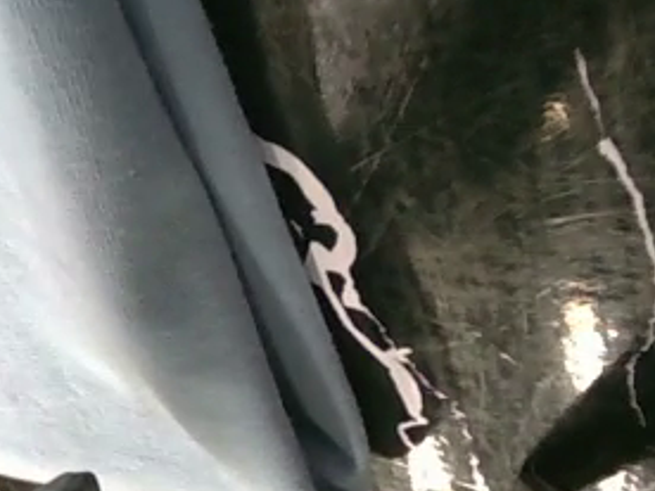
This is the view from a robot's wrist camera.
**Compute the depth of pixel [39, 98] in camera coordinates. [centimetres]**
11.2 cm.

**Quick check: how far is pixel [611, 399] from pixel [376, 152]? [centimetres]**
4.7 cm.

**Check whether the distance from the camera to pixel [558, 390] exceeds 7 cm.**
Yes.

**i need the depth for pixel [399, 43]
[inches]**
4.2 in.

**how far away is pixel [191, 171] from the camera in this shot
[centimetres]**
12.1 cm.

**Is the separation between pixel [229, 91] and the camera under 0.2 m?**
Yes.

